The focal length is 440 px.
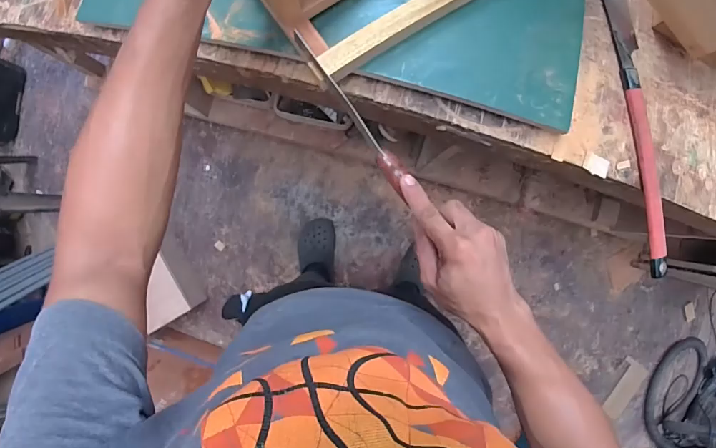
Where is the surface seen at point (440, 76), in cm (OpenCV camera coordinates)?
(9.5, -17.0, 48.4)

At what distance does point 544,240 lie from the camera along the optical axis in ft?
4.578

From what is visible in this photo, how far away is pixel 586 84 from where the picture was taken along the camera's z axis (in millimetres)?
522

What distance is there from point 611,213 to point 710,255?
59.5cm

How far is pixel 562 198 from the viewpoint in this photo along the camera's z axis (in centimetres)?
111.1

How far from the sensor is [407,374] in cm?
34.8

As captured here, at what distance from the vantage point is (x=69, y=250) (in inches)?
9.83

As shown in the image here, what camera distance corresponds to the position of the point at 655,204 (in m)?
0.512

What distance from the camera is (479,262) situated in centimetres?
38.2

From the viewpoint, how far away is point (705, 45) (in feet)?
1.357

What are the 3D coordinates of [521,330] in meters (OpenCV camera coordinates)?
(0.153, 0.101, 0.387)

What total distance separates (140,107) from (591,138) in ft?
1.739

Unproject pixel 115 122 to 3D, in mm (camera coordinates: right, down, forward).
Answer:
(-154, -62, 243)

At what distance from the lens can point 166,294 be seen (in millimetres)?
1173
